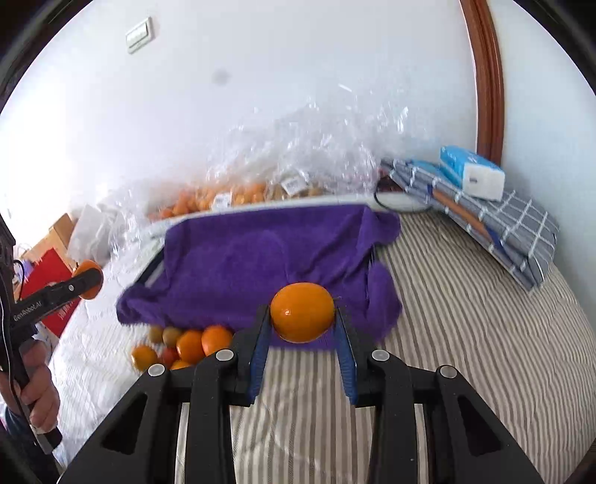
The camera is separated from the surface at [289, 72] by 36.6 centimeters.
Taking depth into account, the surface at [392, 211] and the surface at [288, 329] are 28.6 centimeters apart.
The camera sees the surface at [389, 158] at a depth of 34.9 centimeters.
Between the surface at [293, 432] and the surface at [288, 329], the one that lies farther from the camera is the surface at [293, 432].
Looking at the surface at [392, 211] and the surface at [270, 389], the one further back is the surface at [392, 211].
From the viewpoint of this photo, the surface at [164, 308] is 22.4 centimeters away.
